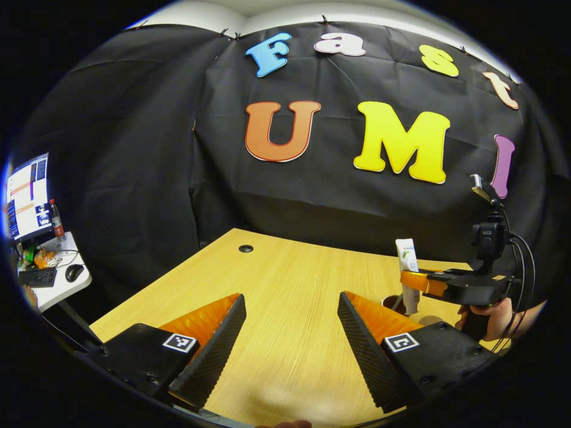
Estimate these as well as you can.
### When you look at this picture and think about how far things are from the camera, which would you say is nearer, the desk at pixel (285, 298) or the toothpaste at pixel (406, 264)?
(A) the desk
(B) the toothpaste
B

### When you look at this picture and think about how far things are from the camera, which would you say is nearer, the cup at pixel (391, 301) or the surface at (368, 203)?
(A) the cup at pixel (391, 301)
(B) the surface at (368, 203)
A

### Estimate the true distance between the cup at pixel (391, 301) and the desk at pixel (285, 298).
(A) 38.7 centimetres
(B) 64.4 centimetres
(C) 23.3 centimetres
C

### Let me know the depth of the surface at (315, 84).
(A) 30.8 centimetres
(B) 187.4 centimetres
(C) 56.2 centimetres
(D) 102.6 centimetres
C

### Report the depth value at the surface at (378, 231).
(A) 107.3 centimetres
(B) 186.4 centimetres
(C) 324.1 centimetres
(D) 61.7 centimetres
D

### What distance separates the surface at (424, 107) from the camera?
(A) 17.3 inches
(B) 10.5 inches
A

